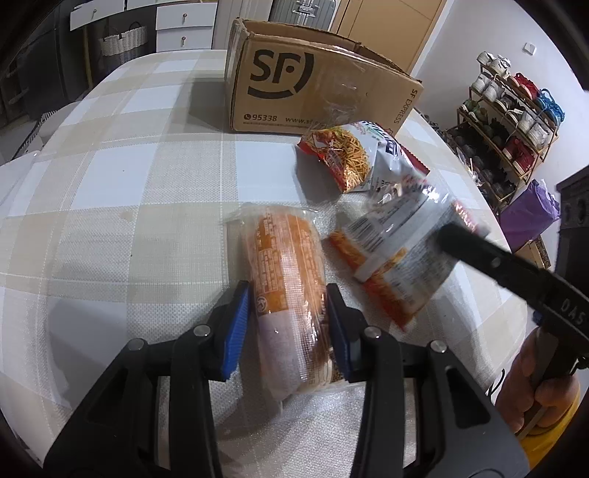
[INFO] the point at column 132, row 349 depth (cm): 6.0
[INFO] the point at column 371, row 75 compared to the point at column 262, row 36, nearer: point at column 262, row 36
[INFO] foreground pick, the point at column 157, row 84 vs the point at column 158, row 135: point at column 158, row 135
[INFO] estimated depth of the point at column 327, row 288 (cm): 11.7
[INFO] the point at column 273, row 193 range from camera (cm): 18.1
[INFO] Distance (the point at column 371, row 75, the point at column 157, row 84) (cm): 30.3
